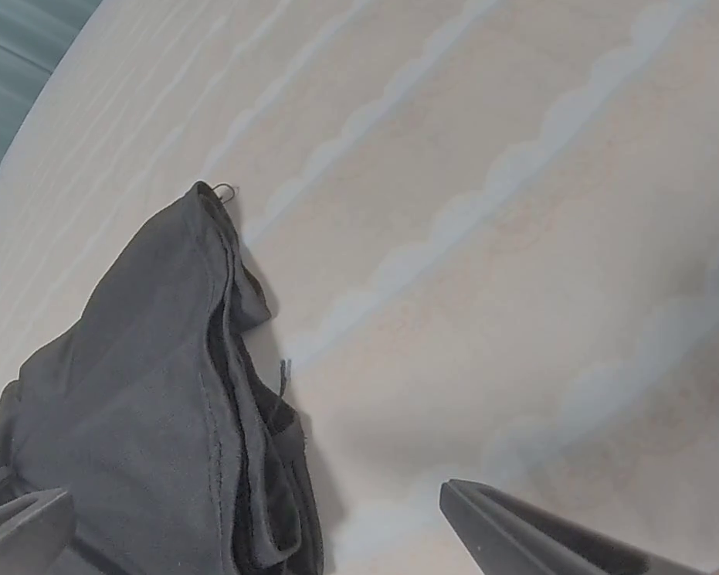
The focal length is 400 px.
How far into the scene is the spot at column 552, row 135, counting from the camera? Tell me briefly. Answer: The range from the camera to the spot at column 552, row 135 is 142 mm.
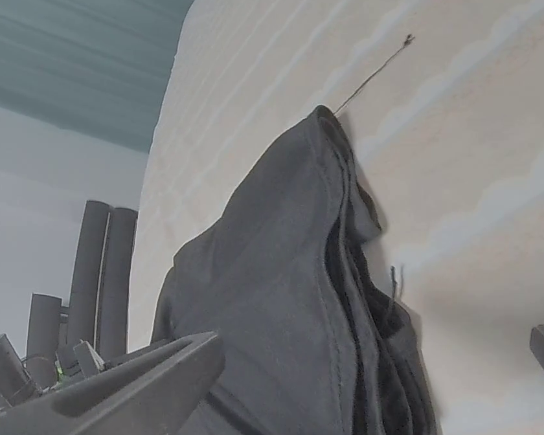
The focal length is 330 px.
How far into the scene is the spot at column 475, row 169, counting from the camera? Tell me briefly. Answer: The range from the camera to the spot at column 475, row 169 is 127 mm.
